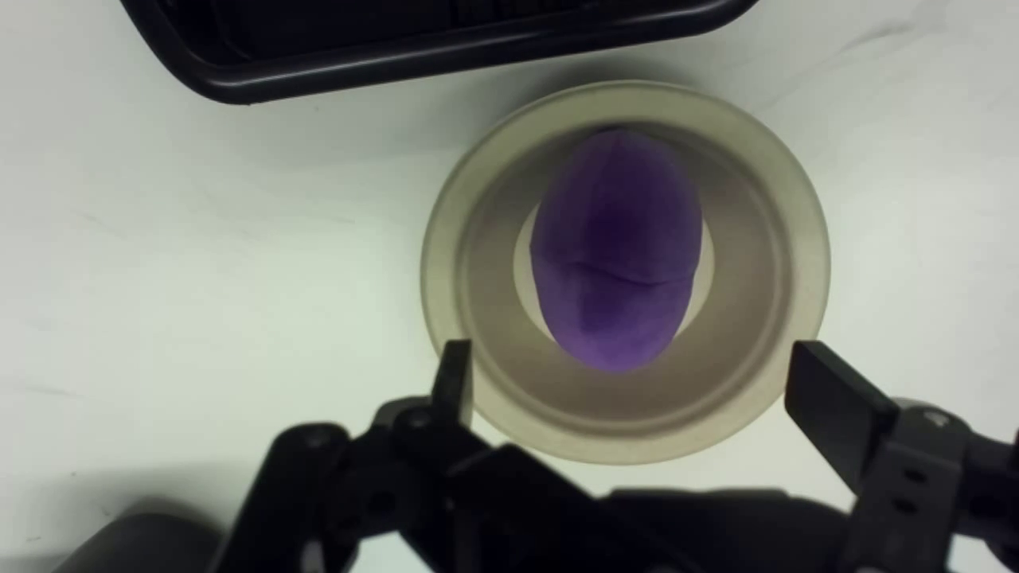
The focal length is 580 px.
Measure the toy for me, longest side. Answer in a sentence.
The length of the toy is about 8.3 cm.

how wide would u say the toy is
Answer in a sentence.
In reality, the toy is 5.8 cm wide.

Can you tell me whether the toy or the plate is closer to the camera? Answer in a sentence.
For the toy versus the plate, closer to the camera is the toy.

